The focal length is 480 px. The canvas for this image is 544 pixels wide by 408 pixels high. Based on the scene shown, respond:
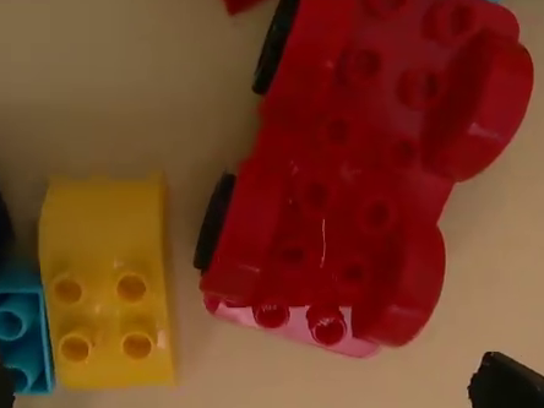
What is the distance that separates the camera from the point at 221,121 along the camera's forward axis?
0.14 m

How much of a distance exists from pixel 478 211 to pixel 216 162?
8.0 centimetres

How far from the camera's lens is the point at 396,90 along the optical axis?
4.57 inches

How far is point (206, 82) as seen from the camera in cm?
13.2

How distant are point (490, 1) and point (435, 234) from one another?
0.06 m

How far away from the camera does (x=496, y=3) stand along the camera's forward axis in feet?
0.39

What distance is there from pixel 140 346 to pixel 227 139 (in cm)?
6.2

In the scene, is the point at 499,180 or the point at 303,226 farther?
the point at 499,180

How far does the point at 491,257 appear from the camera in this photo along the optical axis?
15.2cm

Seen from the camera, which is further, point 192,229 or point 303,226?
point 192,229

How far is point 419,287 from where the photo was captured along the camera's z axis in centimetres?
12.0

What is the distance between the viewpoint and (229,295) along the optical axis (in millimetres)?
119

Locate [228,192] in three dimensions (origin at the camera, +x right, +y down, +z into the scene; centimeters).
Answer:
(-1.1, -0.3, 12.0)

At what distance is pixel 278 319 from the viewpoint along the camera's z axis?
129 mm

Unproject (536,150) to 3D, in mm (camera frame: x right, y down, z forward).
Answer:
(77, -16, 145)

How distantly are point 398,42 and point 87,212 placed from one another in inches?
3.46

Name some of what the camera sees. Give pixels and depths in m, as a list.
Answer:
- smaller yellow block (107, 303): 0.121 m
